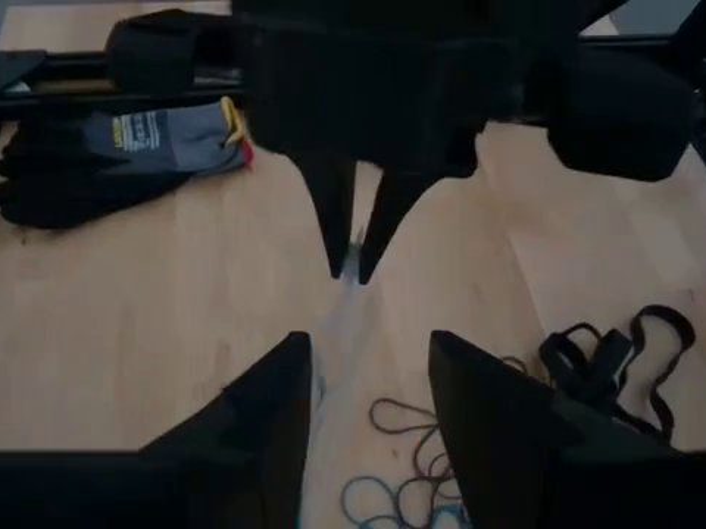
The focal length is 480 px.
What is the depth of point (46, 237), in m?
0.409
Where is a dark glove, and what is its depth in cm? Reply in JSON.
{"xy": [86, 166], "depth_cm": 42.4}
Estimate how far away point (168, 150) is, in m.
0.443
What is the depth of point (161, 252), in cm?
40.9
